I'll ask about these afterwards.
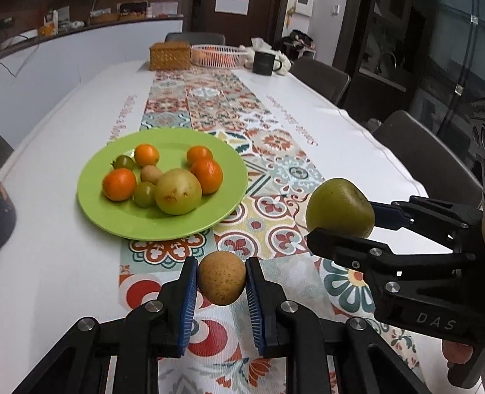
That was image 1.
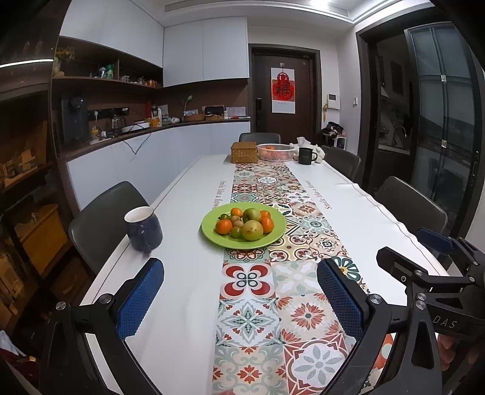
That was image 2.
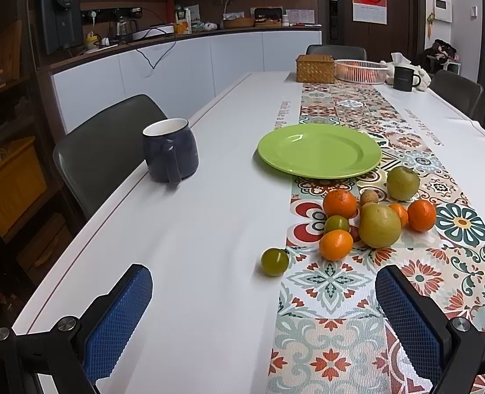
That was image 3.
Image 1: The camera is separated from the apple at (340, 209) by 134 millimetres.
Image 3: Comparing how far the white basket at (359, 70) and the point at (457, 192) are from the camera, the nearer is the point at (457, 192).
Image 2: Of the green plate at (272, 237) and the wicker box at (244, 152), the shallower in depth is the green plate.
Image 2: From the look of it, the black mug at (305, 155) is 1036 millimetres from the camera.
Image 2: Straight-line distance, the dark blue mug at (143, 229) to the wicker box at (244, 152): 815 millimetres.
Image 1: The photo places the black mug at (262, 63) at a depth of 801 millimetres.
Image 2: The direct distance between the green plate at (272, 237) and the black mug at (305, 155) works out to 783 millimetres.
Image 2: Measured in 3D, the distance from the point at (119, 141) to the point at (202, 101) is 1433 millimetres.
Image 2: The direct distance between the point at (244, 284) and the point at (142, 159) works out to 1381 millimetres.
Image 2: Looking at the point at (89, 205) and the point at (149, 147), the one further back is the point at (149, 147).
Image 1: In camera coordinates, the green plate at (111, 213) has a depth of 216 millimetres.
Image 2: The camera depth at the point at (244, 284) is 325 millimetres.
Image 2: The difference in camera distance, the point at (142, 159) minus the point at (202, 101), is -764 millimetres.
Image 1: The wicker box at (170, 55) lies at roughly 708 millimetres from the camera.
